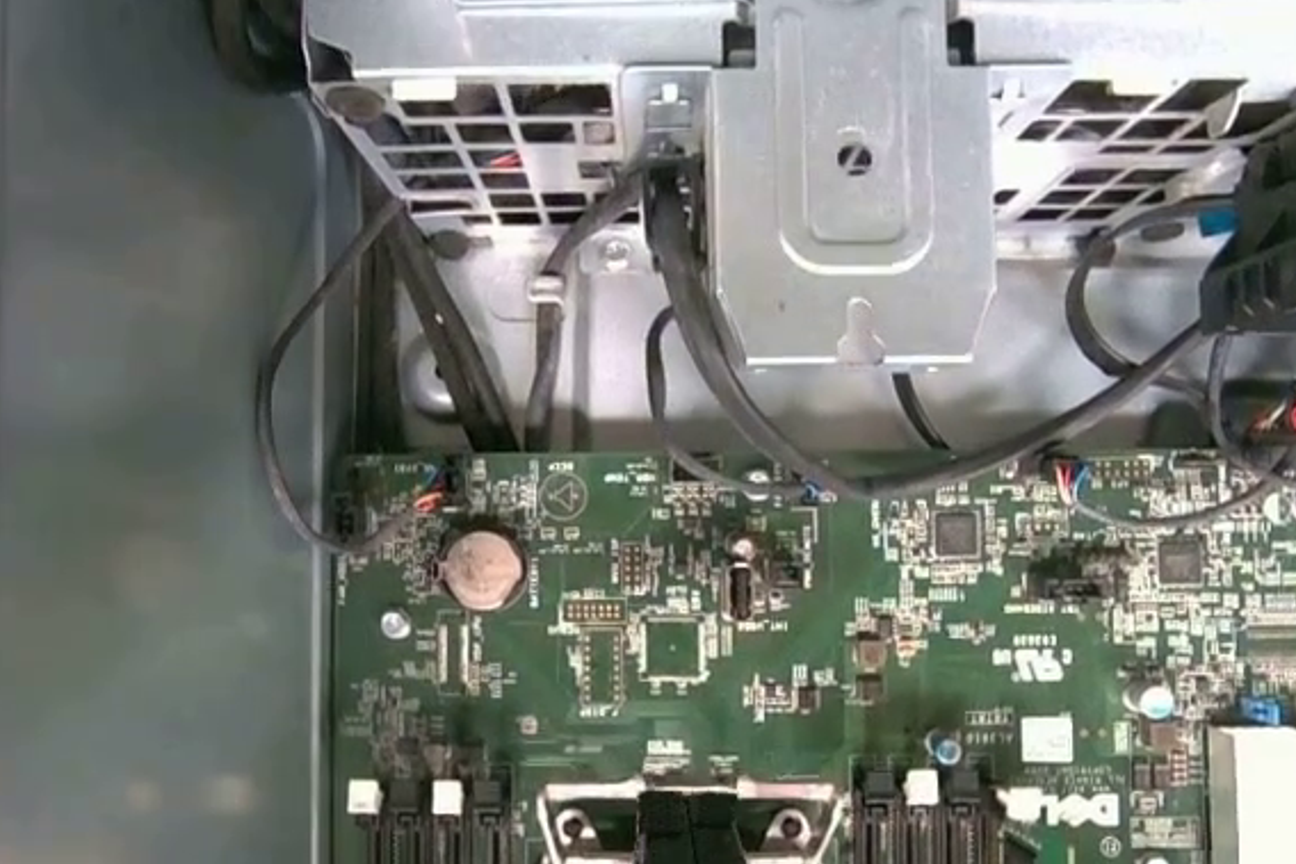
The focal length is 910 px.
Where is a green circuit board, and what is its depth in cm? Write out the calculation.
Pixel: (815, 648)
Opposite edges: (334, 685), (1206, 742)
Size in pixels = sqrt((1206 - 334)^2 + (742 - 685)^2) = 874 px
True size: about 22.7 cm
Depth = focal length * true size / size in pixels = 910 * 22.7 / 874 = 23.6 cm
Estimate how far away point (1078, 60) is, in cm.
16.1
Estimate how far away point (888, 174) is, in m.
0.156
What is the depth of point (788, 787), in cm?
23.2
